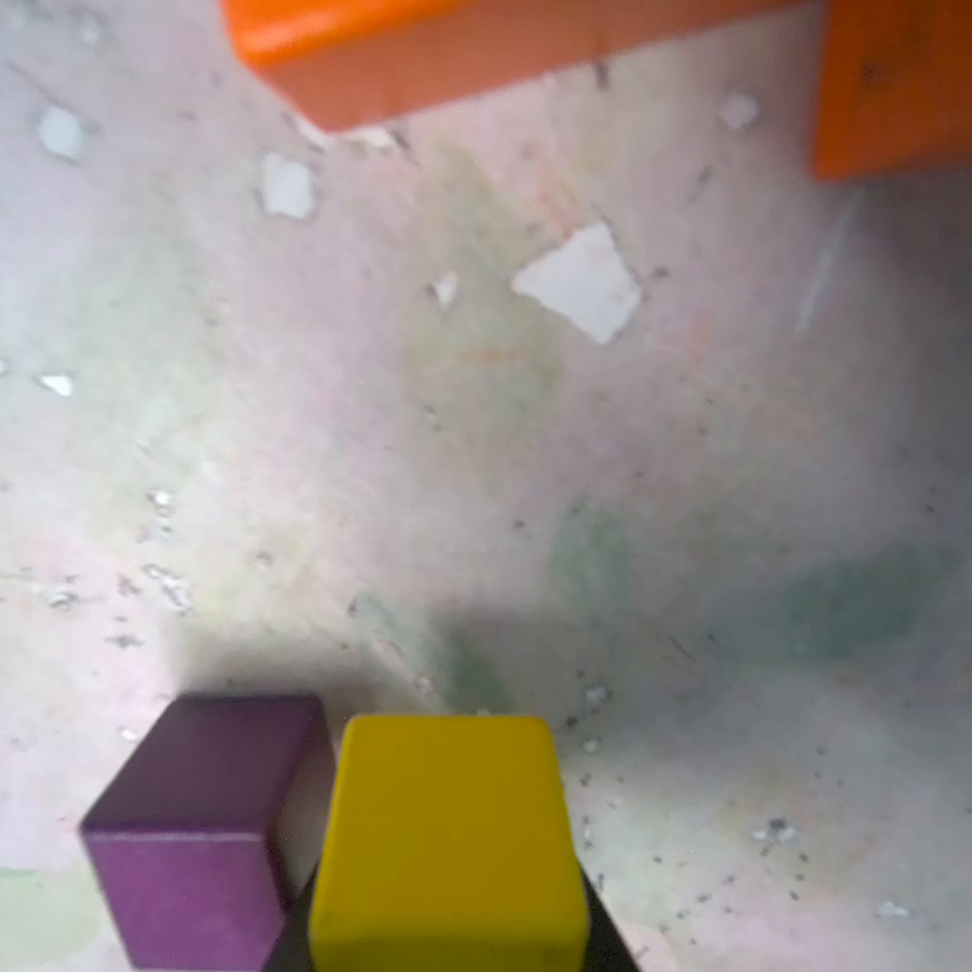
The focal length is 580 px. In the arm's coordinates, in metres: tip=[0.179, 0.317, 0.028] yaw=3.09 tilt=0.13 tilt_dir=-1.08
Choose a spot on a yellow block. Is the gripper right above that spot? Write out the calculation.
Yellow block: at (450, 920)
Spot straight below the gripper: (436, 780)
Gap right in the image ≈ 0.005 m
Gap up in the image ≈ 0.027 m (measured in the arm's xy plane; from this camera angle, the point appears below the landing spot)
Image right, in the arm's axes = (cos(yaw), sin(yaw)) = (cos(3.09), sin(3.09)) = (-0.999, 0.052)
Image up, in the arm's axes = (-sin(yaw), cos(yaw)) = (-0.052, -0.999)
Move = gap right × image right + gap up × image up = 0.005 × (-0.999, 0.052) + 0.027 × (-0.052, -0.999) = (-0.006, -0.027) m
Goal = tip + move = (0.179, 0.317) + (-0.006, -0.027) = (0.173, 0.290) m
Distance to move = √((-0.006)² + (-0.027)²) = 0.028 m
Lined up (within 0.02 m)? 0.028 ≥ 0.02, so no
